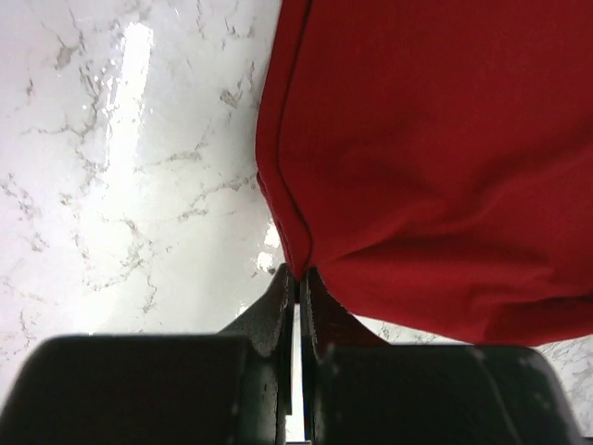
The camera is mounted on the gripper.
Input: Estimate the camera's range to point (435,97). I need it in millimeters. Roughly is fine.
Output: 207 mm
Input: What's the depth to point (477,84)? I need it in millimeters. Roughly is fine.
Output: 210 mm
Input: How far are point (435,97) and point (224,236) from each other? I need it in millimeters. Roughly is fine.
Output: 147 mm
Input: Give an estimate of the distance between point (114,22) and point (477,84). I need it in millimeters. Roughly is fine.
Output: 192 mm
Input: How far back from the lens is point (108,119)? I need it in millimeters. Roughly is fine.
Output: 174 mm
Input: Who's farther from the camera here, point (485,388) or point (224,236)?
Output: Point (224,236)
